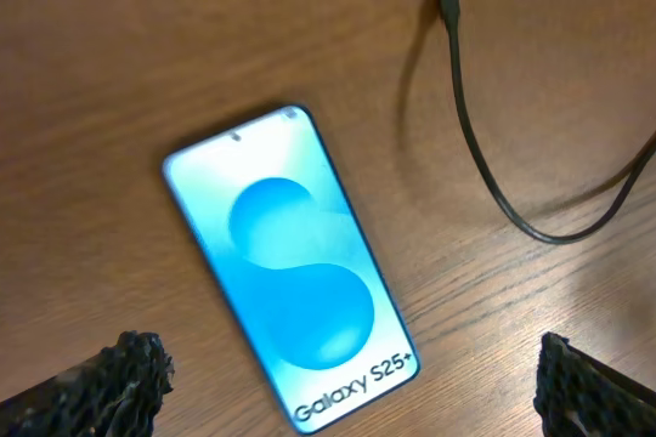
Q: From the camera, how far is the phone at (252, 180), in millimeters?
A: Close to 189 mm.
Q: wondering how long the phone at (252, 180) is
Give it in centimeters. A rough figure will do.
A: I'd say 16 cm.
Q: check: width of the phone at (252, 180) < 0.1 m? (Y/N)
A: Y
